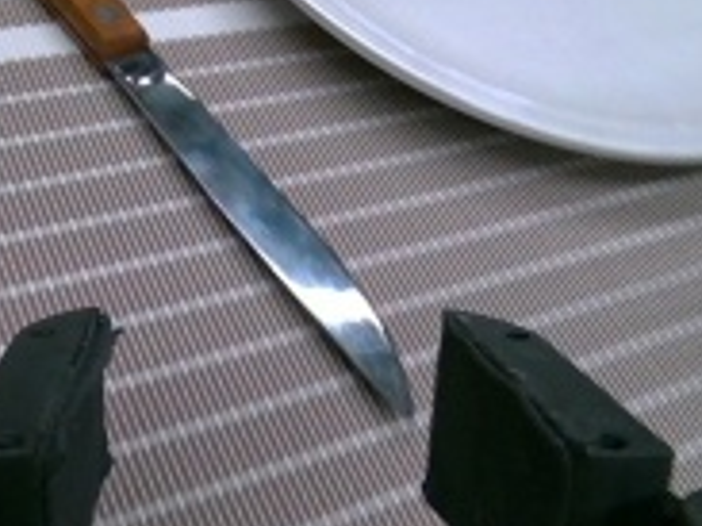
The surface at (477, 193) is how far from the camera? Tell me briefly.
The camera sees the surface at (477, 193) at a depth of 21.6cm.

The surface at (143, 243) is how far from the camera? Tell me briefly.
The camera sees the surface at (143, 243) at a depth of 17.4cm.

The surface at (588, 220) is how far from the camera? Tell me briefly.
The camera sees the surface at (588, 220) at a depth of 22.3cm.

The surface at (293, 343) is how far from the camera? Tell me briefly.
The camera sees the surface at (293, 343) at a depth of 17.3cm.

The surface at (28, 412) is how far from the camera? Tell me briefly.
The camera sees the surface at (28, 412) at a depth of 7.6cm.

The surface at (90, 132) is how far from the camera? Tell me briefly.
The camera sees the surface at (90, 132) at a depth of 18.7cm.

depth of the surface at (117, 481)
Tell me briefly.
Measured from the camera, the surface at (117, 481) is 14.3cm away.

